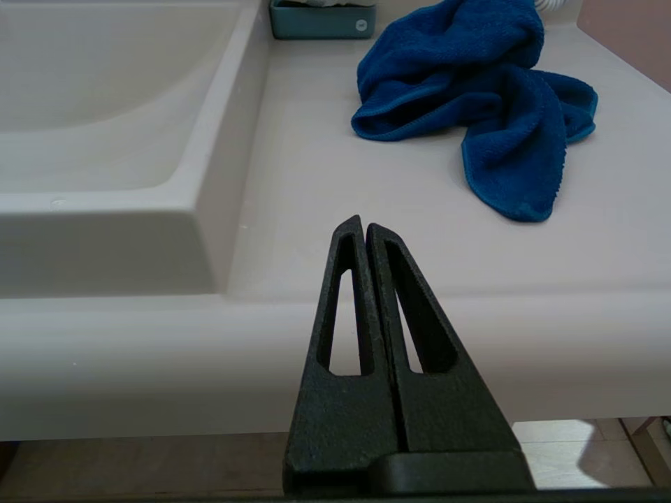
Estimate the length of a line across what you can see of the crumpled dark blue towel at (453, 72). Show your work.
Real size ≈ 17.6 cm
Edge pixels: (382, 33), (578, 141)
Size in pixels = sqrt((578 - 382)^2 + (141 - 33)^2) = 224 px
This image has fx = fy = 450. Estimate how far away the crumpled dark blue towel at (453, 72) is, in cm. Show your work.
Distance = focal length * real size / size in pixels = 450 * 17.6 / 224 = 35.4 cm
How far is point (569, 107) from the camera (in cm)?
35.4
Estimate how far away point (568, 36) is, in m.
0.52
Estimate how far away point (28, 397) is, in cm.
21.2
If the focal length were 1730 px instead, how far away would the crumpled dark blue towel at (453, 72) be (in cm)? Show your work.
Distance = focal length * real size / size in pixels = 1730 * 17.6 / 224 = 135.9 cm
